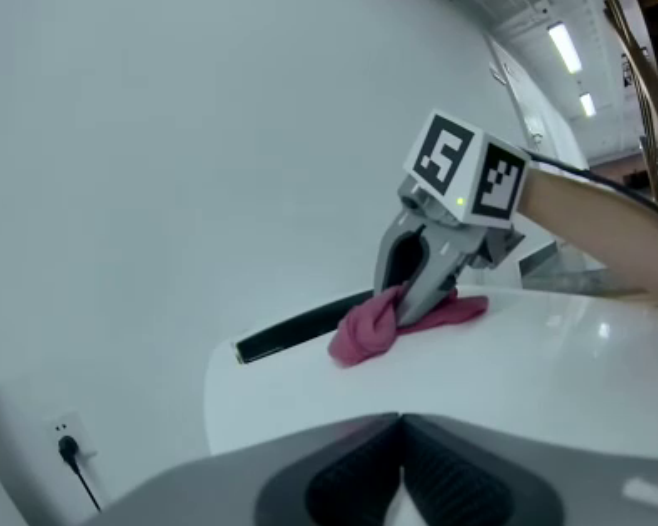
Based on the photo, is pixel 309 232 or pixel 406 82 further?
pixel 406 82

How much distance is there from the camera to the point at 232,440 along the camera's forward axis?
0.150 m

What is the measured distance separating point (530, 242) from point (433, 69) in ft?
3.749

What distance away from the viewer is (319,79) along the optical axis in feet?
2.321

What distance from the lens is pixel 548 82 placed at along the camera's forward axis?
2614 millimetres

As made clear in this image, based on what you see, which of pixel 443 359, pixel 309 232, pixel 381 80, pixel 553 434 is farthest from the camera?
pixel 381 80

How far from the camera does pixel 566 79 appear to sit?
7.999ft

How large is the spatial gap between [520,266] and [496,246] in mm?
1275

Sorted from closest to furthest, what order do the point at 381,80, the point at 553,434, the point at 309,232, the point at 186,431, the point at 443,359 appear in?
the point at 553,434
the point at 443,359
the point at 186,431
the point at 309,232
the point at 381,80

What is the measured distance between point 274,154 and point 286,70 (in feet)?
0.974

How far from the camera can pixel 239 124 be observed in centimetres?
58.2

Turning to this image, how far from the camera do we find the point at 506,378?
12.6 centimetres

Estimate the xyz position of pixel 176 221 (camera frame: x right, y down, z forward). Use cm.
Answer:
(-30.8, -8.6, 49.5)

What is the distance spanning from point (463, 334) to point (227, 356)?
10.96 inches

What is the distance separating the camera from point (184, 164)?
51.8 cm

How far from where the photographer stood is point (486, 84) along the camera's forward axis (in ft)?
4.432

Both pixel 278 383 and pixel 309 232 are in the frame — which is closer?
pixel 278 383

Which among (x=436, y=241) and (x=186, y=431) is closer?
(x=436, y=241)

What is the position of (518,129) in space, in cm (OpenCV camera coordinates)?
(138.0, -109.1, 147.4)

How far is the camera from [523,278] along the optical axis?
3.635 feet

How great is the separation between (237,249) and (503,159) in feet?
1.649

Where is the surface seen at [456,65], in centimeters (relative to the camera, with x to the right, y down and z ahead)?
(67.9, -121.1, 117.9)

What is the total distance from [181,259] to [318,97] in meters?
0.569
